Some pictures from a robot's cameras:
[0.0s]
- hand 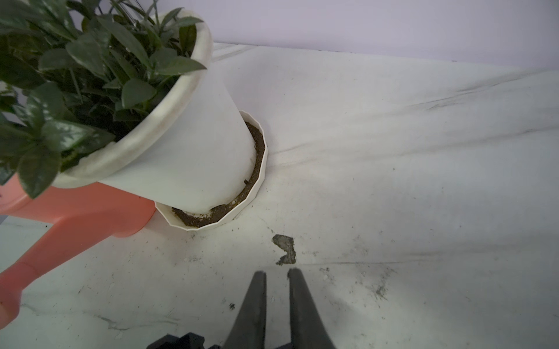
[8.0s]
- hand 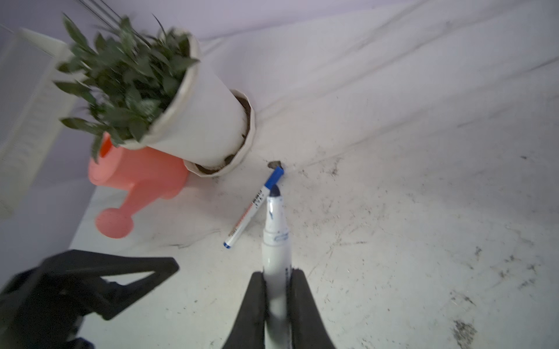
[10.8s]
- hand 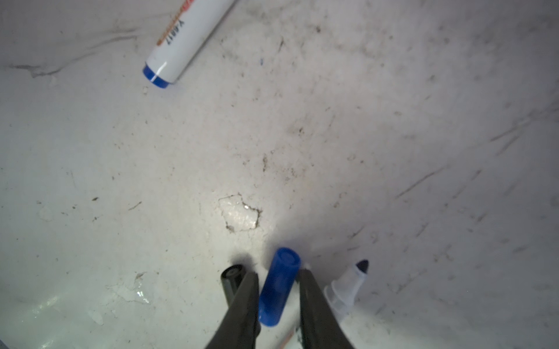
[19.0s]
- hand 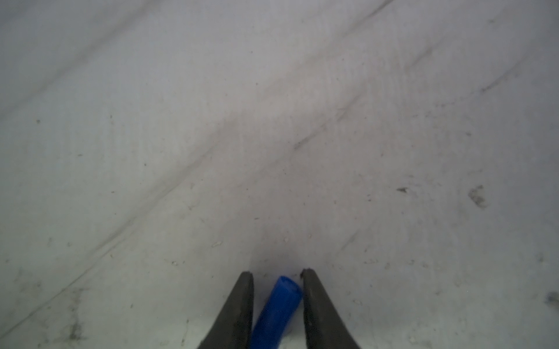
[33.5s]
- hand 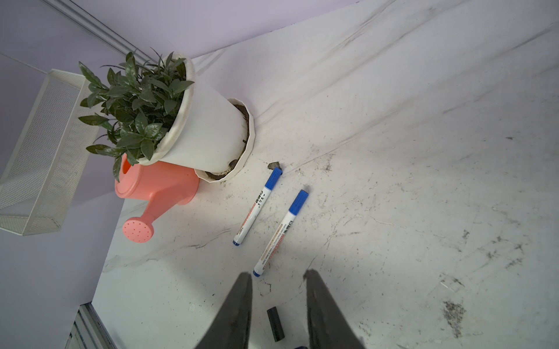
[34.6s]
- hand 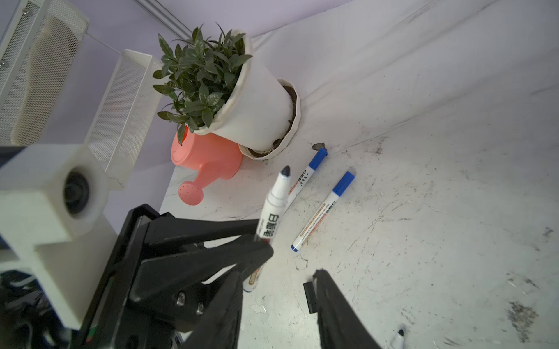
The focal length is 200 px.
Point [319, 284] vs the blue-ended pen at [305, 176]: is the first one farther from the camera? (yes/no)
No
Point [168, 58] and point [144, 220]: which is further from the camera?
Point [168, 58]
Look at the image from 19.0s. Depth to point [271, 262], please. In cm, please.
9.9 cm
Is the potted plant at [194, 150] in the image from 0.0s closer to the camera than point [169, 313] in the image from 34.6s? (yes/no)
No
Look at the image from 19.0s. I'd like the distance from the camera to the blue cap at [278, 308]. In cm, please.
8.7 cm
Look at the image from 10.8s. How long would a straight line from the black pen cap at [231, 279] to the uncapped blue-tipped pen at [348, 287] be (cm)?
5.8 cm
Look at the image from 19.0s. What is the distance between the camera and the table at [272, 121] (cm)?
10.6 cm
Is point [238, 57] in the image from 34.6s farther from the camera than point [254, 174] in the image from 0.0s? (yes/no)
Yes
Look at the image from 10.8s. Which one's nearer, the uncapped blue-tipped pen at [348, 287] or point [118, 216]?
The uncapped blue-tipped pen at [348, 287]
